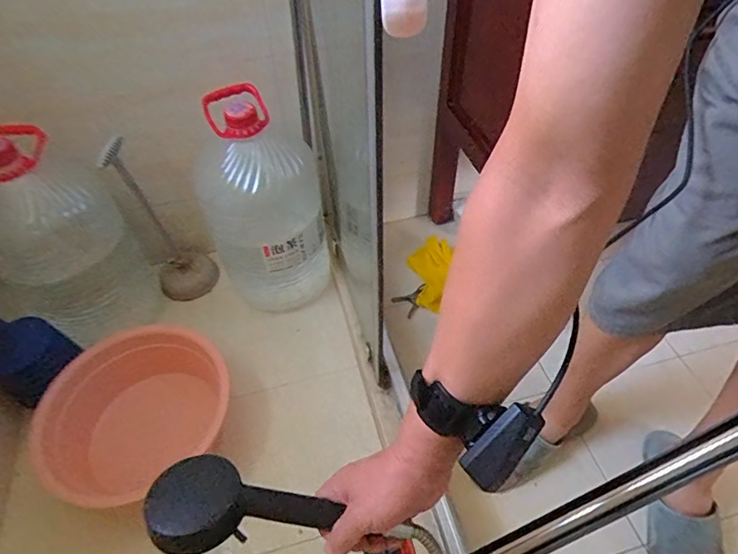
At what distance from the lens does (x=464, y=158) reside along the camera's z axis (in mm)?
1232

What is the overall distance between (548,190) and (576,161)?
2.8 centimetres

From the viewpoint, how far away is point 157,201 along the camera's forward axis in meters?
1.102

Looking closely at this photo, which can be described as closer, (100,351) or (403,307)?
(100,351)

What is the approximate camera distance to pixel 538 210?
318 mm

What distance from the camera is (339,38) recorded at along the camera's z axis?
3.122 feet

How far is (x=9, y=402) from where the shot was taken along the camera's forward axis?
36.66 inches

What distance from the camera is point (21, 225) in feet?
2.769

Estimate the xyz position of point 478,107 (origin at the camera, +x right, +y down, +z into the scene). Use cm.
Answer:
(23.6, -36.5, 104.1)

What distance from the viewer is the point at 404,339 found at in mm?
1109

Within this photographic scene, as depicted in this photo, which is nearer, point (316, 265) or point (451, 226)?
point (316, 265)

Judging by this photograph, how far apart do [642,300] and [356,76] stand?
29.54 inches

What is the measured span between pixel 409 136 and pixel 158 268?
715 mm

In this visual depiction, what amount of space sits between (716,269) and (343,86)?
2.590 feet

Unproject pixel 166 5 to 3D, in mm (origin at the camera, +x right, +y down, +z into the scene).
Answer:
(-339, -455, 808)

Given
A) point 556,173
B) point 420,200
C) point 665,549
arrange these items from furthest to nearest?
1. point 420,200
2. point 665,549
3. point 556,173

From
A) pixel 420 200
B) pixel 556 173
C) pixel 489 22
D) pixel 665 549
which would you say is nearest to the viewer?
pixel 556 173

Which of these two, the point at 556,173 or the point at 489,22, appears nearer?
the point at 556,173

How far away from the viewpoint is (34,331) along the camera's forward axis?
0.954 metres

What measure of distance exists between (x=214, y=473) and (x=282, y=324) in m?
0.673

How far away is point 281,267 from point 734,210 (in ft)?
2.528

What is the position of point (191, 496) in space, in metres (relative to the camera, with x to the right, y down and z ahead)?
(-0.158, 0.195, 0.428)

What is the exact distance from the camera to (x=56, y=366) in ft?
3.248
